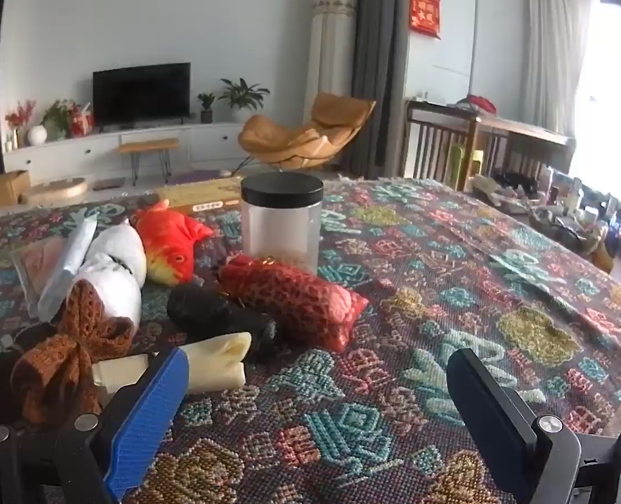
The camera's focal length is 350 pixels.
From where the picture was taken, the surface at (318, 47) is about 2.62 metres away.
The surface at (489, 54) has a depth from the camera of 2.55 metres.
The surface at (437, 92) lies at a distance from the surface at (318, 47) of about 1.08 metres.
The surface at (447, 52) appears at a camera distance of 2.37 metres.
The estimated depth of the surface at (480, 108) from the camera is 2.21 metres.
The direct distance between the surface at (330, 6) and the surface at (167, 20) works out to 1.39 metres.
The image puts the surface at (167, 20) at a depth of 2.30 metres.
